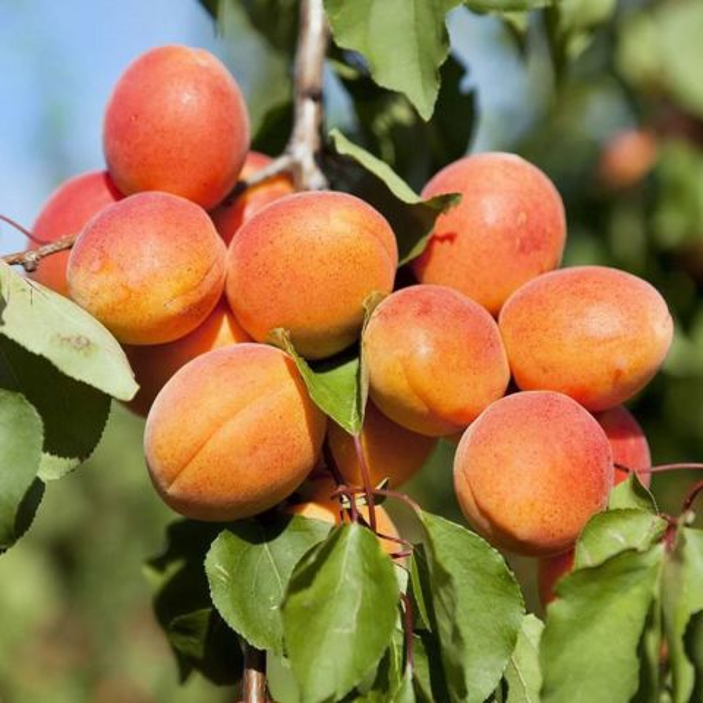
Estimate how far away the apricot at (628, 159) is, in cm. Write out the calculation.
Edges: (628, 129), (628, 188)
Real size ≈ 6.8 cm
Size in the image = 188 - 129 = 59 px
Focal length ≈ 1950 px
Depth = focal length * real size / size in the image = 1950 * 6.8 / 59 = 224.7 cm
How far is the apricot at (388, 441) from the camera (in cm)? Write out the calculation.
Edges: (328, 443), (436, 443)
Real size ≈ 2.9 cm
Size in the image = 436 - 328 = 108 px
Depth = focal length * real size / size in the image = 1950 * 2.9 / 108 = 52.4 cm
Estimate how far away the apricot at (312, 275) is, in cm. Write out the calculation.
Edges: (226, 275), (396, 275)
Real size ≈ 4.5 cm
Size in the image = 396 - 226 = 170 px
Depth = focal length * real size / size in the image = 1950 * 4.5 / 170 = 51.6 cm
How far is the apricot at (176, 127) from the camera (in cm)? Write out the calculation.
Edges: (204, 50), (204, 209)
Real size ≈ 4.5 cm
Size in the image = 209 - 50 = 159 px
Depth = focal length * real size / size in the image = 1950 * 4.5 / 159 = 55.2 cm
